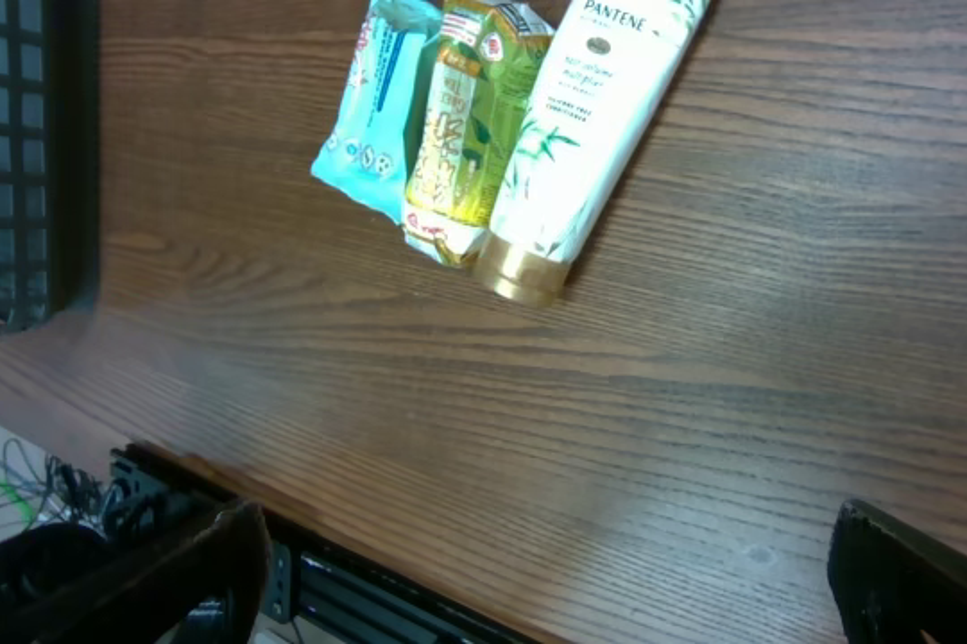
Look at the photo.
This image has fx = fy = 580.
how much left or right till im lined up with the tube @ x=620, y=43
Tell me briefly. Best guess: 33 mm right.
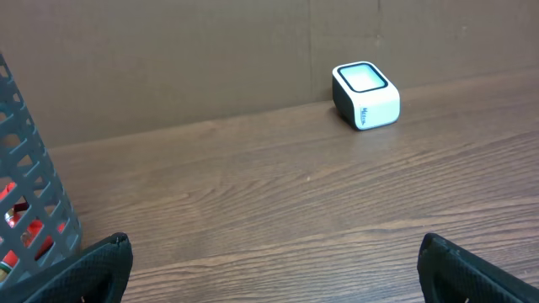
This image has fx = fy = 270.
how much left or right till im lined up with the basket @ x=34, y=194
Tell me briefly. Best guess: 204 mm left.
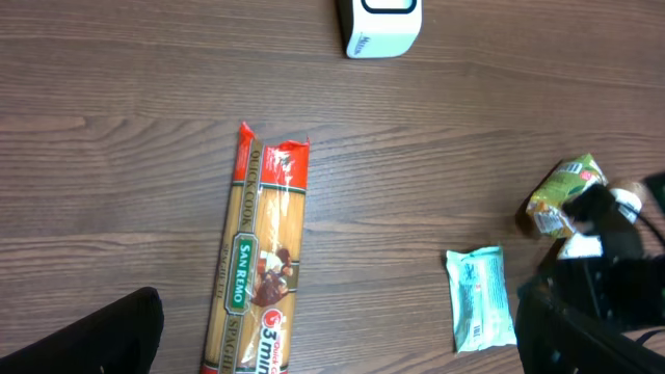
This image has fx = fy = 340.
how much left or right till im lined up with the white-blue pouch @ x=483, y=328
Tell me briefly. Best guess: 189 mm right.
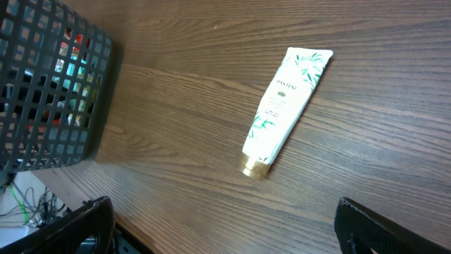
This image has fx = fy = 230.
how much left or right till im lined up with the tube @ x=292, y=87
Tell me briefly. Best guess: 99 mm right.
